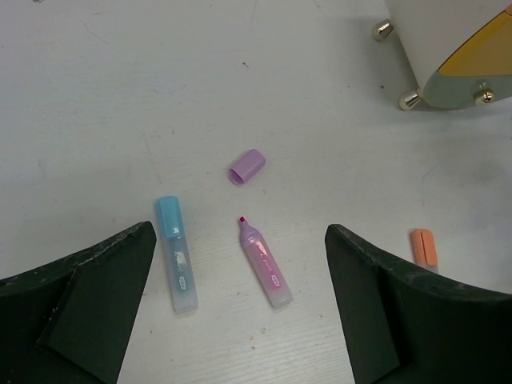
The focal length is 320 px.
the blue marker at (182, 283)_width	23 mm
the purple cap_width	24 mm
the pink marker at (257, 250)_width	24 mm
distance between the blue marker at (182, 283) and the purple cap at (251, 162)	151 mm
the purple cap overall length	47 mm
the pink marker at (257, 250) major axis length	102 mm
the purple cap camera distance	359 mm
